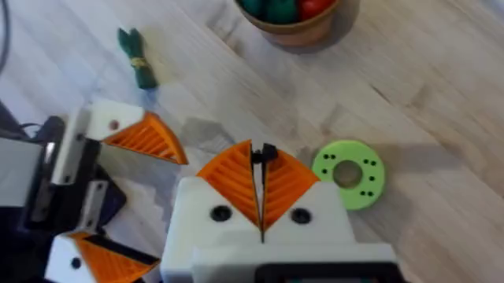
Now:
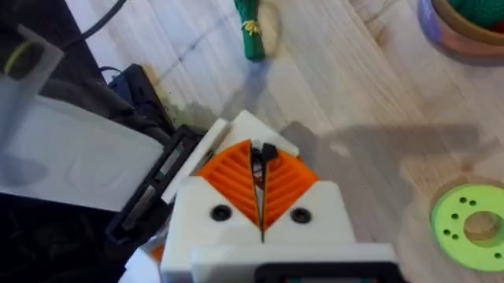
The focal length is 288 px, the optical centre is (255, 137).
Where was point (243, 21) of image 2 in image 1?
[131, 59]
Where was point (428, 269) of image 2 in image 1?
hidden
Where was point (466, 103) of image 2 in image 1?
[310, 82]
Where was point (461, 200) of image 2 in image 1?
[324, 157]
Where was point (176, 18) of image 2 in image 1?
[80, 70]
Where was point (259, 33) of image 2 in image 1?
[148, 66]
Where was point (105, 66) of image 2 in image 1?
[26, 123]
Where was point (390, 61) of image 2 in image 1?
[250, 64]
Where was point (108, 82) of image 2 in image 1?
[31, 136]
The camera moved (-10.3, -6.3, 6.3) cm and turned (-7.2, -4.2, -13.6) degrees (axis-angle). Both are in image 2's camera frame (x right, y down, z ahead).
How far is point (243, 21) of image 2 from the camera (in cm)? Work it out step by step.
Match in image 1: (131, 59)
Lens distortion: small
Without the rotation = (131, 59) rotated by (7.2, 4.2, 13.6) degrees = (176, -4)
Shift in x = 176 − 243 = -67 px
Pixels from centre = 176 − 255 = -79 px
Depth = (focal length × move right − pixels from centre × move ahead) ÷ shift = (288 × (-10.3) − (-79) × 6.3) ÷ (-67) = (-2966.4 − (-497.7)) ÷ (-67) = -2468.7 ÷ (-67) = 36.8 cm
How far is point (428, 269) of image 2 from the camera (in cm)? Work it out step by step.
Match in image 1: hidden, so can't triangulate
Estimated depth ≈ 32.8 cm
